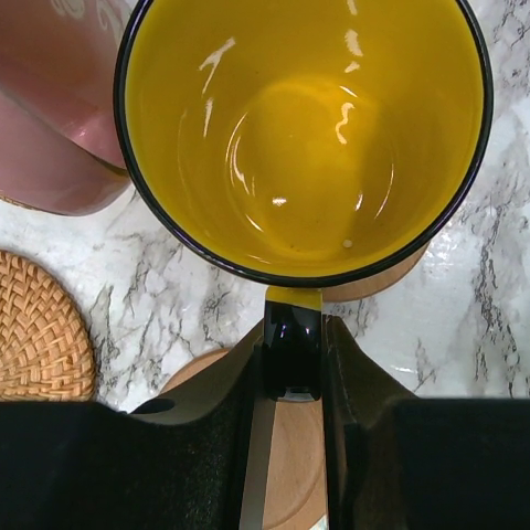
Straight-line distance, gripper fingertips to the brown coaster near (296, 497)?
90 mm
Straight-line distance, gripper fingertips to the woven coaster near (25, 339)?
130 mm
